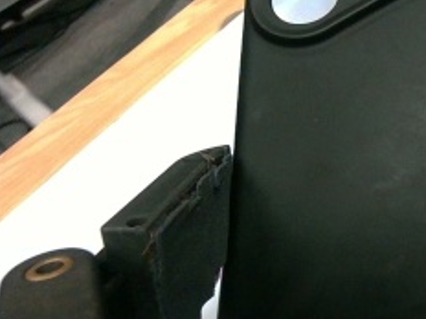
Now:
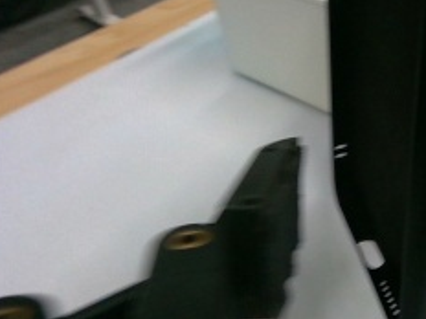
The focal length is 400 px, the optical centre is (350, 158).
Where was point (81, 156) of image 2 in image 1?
[215, 129]
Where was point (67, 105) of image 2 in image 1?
[190, 80]
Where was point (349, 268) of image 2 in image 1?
out of view
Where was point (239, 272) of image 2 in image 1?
on the gripper
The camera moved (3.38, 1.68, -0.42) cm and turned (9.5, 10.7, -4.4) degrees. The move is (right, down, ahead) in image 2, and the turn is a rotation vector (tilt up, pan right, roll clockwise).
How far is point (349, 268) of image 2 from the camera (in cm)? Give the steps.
In image 1: out of view, so can't triangulate
Depth by eye ≈ 22.3 cm
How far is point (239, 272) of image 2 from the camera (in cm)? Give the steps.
In image 1: it moves with the camera, so can't triangulate
Depth by eye ≈ 7.5 cm
